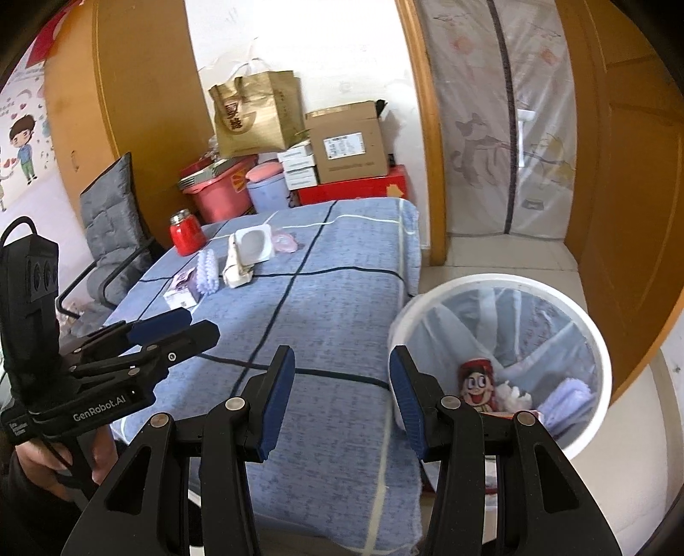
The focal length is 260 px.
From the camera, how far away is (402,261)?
0.39m

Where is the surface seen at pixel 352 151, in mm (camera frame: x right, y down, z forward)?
(44, -457, 799)

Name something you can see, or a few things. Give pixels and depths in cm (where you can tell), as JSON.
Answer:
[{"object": "grey chair", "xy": [111, 227]}, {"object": "white trash bin", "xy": [597, 342]}, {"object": "red cartoon can", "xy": [475, 385], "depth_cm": 29.2}]

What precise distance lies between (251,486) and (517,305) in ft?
1.17

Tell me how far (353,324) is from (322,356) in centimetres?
5.1

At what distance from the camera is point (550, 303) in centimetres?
24.7

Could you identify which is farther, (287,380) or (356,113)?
(356,113)

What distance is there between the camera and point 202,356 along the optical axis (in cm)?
28.7

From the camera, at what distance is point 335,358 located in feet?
0.82

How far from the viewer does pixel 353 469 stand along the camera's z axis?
0.17 metres

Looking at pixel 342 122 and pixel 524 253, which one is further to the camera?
pixel 524 253

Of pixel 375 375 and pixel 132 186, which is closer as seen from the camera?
pixel 375 375

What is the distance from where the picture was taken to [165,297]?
1.171 ft

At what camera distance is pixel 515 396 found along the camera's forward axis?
10.38 inches

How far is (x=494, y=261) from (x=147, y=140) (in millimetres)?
1616

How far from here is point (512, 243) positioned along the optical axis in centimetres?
119.4

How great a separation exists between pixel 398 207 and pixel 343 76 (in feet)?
2.26

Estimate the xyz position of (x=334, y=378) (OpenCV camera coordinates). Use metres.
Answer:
(-0.005, 0.082, 0.230)
